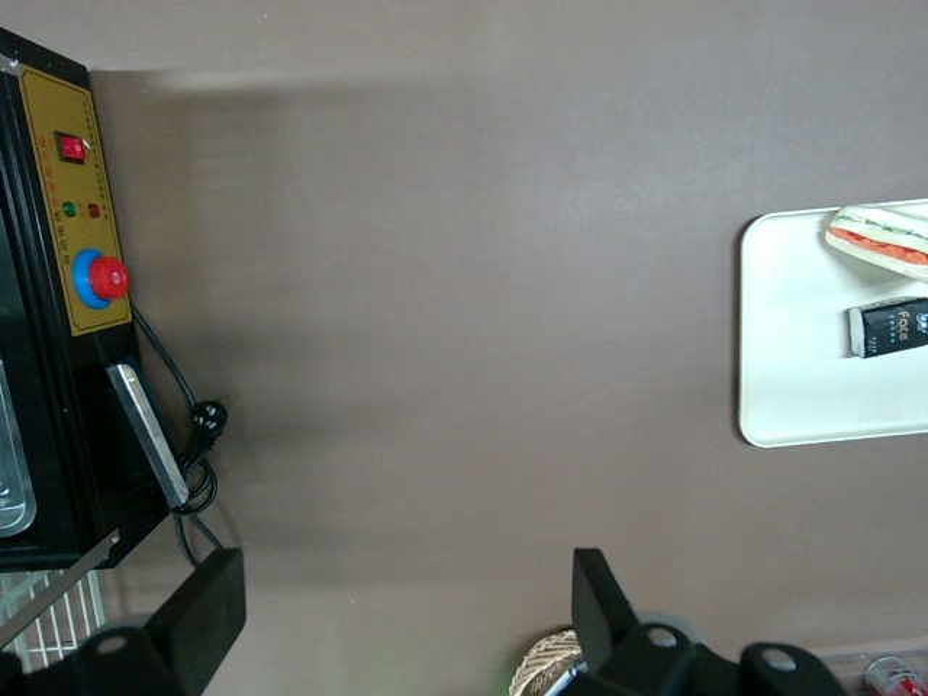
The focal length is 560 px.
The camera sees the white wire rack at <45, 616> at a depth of 25.1 inches.
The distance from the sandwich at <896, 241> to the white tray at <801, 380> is 6.5 inches.
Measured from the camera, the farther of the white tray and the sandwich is the white tray.
